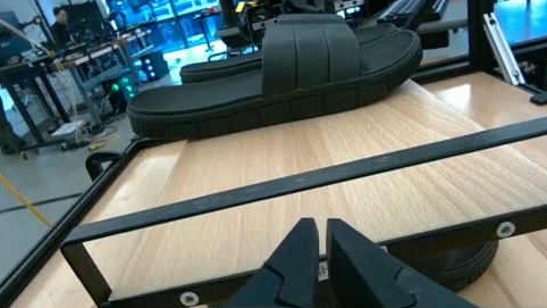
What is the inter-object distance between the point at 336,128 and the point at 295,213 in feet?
0.317

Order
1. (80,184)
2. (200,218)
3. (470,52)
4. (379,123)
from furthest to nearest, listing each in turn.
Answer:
(80,184) → (470,52) → (379,123) → (200,218)

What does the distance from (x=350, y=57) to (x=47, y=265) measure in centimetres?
48.5

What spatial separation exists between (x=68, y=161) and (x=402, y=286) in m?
3.906

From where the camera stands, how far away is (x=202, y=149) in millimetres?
291

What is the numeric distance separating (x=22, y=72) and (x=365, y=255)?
435.4cm

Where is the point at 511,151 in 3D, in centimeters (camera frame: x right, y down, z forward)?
(12.0, -0.1, 18.1)

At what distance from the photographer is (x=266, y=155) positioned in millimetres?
255

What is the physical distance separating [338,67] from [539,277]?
23.0 centimetres

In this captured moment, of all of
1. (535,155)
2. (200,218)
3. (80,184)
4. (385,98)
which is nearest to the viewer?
(200,218)

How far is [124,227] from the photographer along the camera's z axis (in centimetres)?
14.7

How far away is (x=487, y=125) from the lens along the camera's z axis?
522mm

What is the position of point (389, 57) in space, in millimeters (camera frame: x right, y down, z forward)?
(94, -77, 295)

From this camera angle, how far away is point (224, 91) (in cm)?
31.2

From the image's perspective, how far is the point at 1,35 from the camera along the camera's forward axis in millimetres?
3552

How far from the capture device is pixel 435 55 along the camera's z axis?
90.8cm

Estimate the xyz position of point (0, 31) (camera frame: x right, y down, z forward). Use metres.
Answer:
(-2.565, -1.150, 3.550)

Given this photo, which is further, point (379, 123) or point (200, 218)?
point (379, 123)

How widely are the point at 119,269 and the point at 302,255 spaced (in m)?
0.138

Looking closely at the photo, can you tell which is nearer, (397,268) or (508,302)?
(397,268)

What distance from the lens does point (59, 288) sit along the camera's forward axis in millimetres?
446

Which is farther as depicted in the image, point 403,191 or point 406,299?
point 403,191

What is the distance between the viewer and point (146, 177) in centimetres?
66.7
